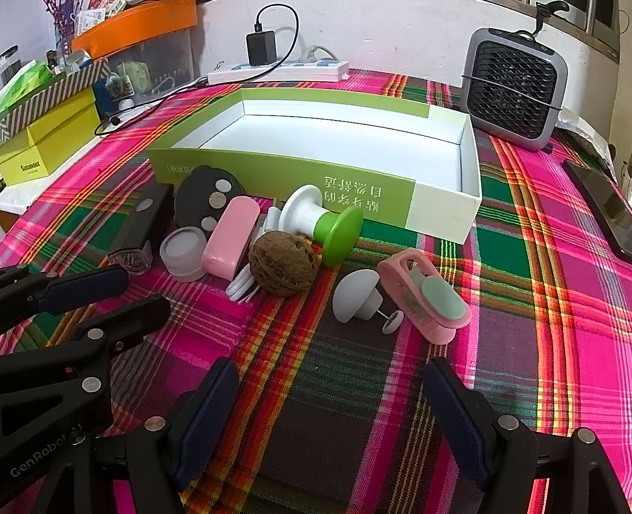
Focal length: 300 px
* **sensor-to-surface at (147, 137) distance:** 32.0cm
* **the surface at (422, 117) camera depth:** 24.6cm
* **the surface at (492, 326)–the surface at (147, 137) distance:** 40.8cm
